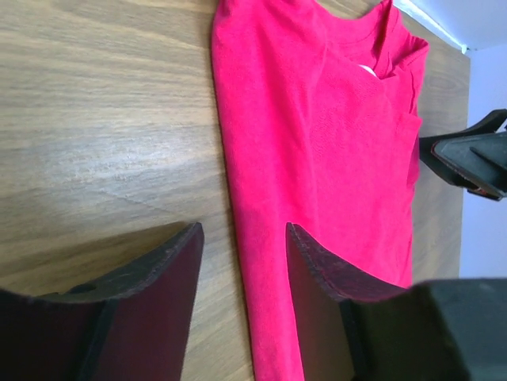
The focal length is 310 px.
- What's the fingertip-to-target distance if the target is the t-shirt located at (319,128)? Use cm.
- 9.6 cm
